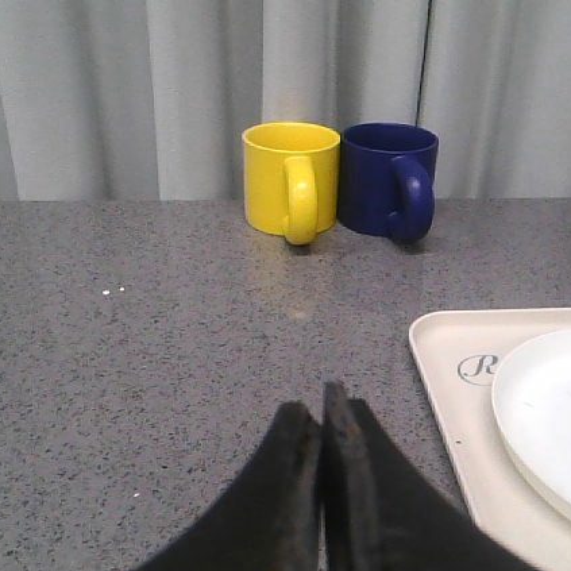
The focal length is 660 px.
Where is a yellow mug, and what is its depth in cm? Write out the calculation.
Location: (289, 155)
Edges: (245, 182), (336, 182)
Apparent span = 336 - 245 = 91 px
Real span: about 8.3 cm
Depth = focal length * real span / apparent span = 660 * 8.3 / 91 = 60.2 cm
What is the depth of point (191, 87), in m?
0.615
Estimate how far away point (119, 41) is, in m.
0.620
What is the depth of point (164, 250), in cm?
57.1
